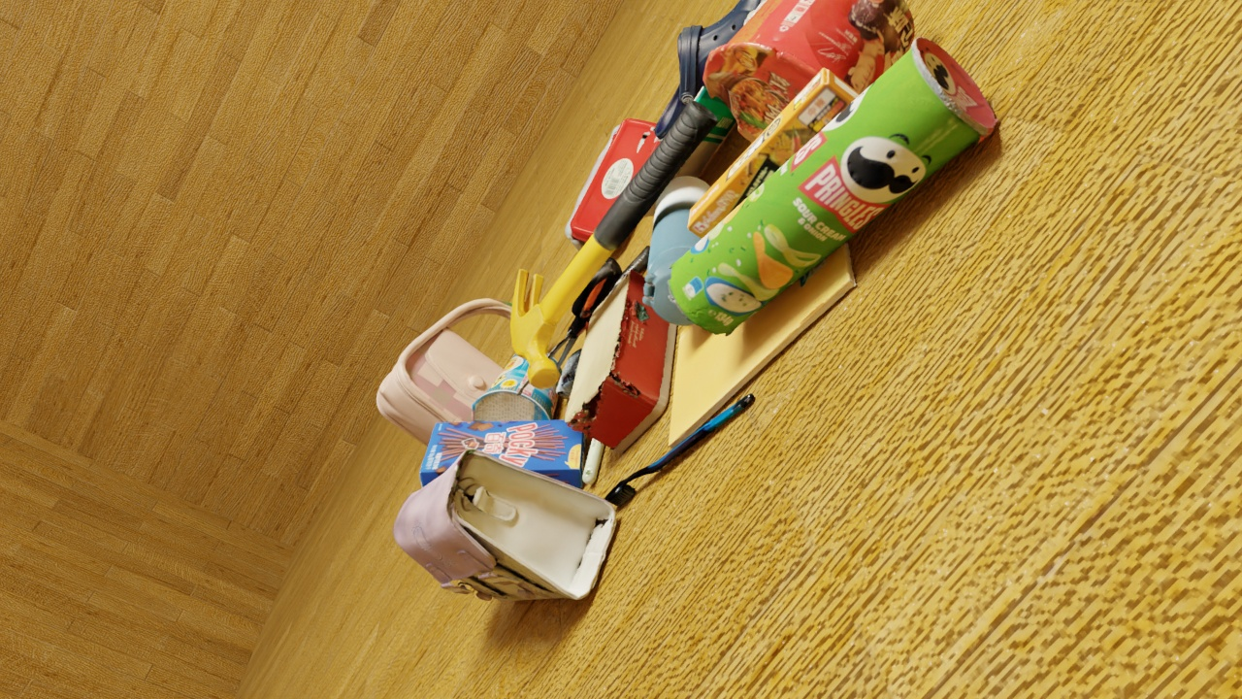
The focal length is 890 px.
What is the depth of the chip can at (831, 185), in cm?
59.7
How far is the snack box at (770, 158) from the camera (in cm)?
64.5
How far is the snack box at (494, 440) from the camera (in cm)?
88.9
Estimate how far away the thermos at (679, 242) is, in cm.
81.5
